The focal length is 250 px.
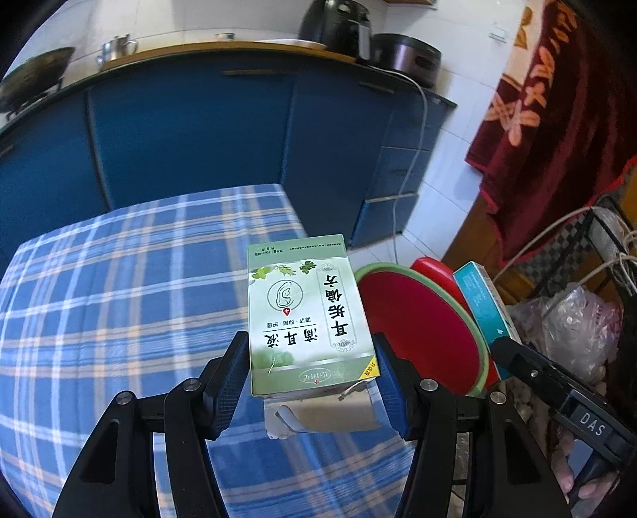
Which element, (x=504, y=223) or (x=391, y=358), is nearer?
(x=391, y=358)

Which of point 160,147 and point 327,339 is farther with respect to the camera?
point 160,147

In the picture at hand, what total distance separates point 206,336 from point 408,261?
1.140m

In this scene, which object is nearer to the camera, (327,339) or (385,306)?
(327,339)

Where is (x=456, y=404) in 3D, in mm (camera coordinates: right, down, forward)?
(47, 43, 62)

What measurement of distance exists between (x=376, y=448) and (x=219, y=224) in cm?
29.9

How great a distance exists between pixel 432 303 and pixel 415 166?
2.694 feet

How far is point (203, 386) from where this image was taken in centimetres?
7.4

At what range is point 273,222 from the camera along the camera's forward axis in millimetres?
313

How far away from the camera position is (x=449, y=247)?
1074 millimetres

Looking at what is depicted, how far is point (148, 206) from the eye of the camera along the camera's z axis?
30.7cm

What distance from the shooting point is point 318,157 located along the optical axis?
67.6 cm

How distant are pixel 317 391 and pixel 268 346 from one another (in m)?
0.030

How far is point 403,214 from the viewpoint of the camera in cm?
119.1

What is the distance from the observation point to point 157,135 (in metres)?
0.380

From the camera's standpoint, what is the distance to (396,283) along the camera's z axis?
403 mm

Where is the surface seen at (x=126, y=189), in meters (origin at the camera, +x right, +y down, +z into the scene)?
(-0.419, -0.187, 0.412)

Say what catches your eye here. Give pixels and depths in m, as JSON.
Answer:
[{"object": "blue checked table", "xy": [119, 298], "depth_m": 0.199}, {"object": "green medicine box", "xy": [307, 315], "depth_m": 0.113}, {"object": "bin", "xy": [414, 318], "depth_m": 0.430}]
